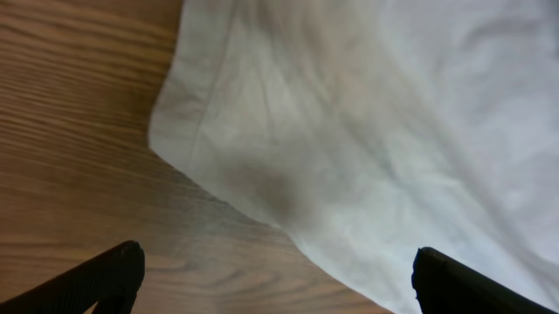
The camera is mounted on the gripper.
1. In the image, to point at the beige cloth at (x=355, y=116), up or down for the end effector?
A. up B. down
A
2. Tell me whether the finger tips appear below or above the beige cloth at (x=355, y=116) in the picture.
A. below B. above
A
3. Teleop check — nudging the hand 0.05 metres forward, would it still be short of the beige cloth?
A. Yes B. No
A
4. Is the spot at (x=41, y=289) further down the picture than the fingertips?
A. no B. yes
B
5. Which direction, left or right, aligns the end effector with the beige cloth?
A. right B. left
A
